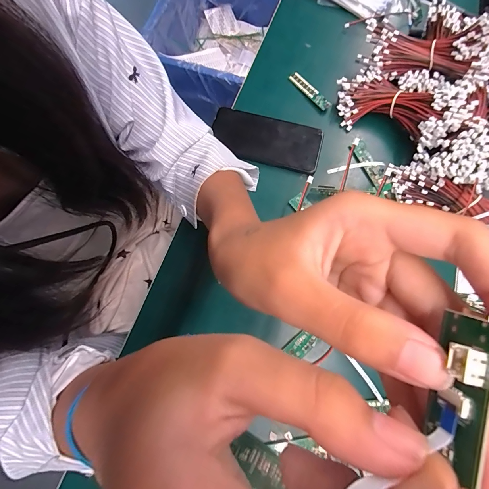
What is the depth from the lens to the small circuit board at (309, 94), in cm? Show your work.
Edges: (291, 74), (328, 109)
Physical size parallel to the image plane ~ 7.7 cm
Size in pixels = sqrt((328 - 291)**2 + (109 - 74)**2) = 51 px
Focal length ~ 290 px
Depth = focal length * physical size / size in pixels = 290 * 7.7 / 51 = 43.8 cm
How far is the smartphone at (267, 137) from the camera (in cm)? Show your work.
Edges: (211, 127), (319, 152)
Physical size parallel to the image plane ~ 15.5 cm
Size in pixels = sqrt((319 - 211)**2 + (152 - 127)**2) = 111 px
Depth = focal length * physical size / size in pixels = 290 * 15.5 / 111 = 40.5 cm
